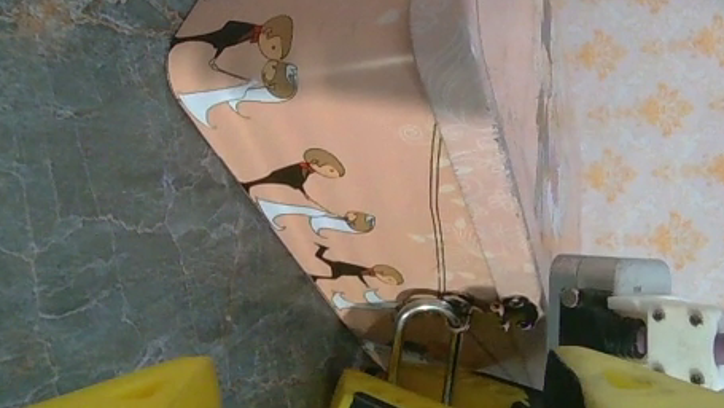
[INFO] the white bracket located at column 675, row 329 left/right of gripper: Right
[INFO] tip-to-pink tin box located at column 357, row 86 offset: Left by 0.008 meters, up by 0.022 meters and forward by 0.069 meters
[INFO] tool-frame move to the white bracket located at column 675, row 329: Right by 0.071 meters, down by 0.034 meters and forward by 0.051 meters
